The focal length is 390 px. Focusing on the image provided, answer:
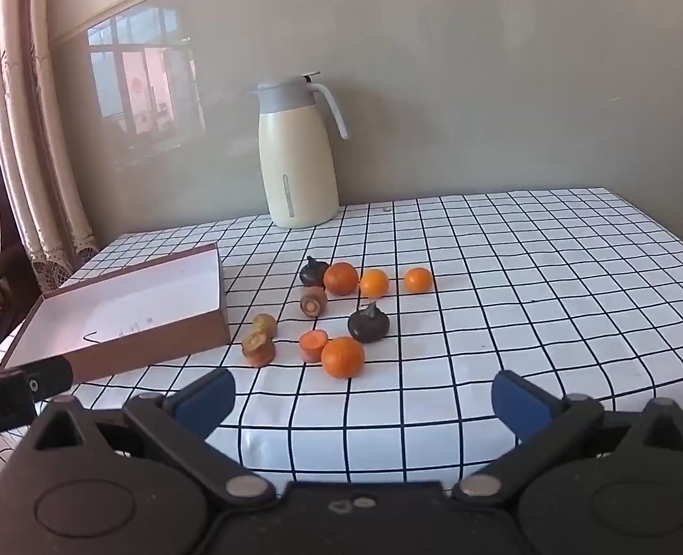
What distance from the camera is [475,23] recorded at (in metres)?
0.61

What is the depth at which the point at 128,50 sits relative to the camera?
27.17 inches

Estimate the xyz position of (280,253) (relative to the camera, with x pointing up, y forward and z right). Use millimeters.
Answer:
(38, 635, -99)

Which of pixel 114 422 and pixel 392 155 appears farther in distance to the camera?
pixel 392 155

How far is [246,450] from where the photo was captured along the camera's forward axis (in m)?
0.32

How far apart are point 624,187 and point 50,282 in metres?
1.40

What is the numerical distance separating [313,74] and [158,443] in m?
0.68

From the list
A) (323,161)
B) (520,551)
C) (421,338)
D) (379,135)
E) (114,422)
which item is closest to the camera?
(520,551)

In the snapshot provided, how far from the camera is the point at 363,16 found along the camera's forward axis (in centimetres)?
63.4

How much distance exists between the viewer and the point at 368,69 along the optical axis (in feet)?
2.24

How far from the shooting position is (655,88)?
59.8 centimetres

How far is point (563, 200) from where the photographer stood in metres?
0.68

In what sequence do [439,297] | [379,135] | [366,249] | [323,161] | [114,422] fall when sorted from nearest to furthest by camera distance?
[114,422] < [439,297] < [366,249] < [323,161] < [379,135]

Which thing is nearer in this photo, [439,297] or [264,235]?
[439,297]

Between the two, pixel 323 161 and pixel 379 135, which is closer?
pixel 323 161

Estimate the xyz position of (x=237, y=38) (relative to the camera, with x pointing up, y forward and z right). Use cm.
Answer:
(47.8, 67.2, -21.5)

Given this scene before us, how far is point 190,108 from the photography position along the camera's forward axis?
2.450 feet

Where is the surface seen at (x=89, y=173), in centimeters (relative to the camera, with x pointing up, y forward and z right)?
(25.9, 82.9, -63.8)

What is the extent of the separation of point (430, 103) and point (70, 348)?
2.440ft

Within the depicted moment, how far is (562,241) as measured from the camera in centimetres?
53.7

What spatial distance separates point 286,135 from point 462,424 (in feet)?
1.76

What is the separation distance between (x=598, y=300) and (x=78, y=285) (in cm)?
74.6

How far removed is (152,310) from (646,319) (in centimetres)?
63.4
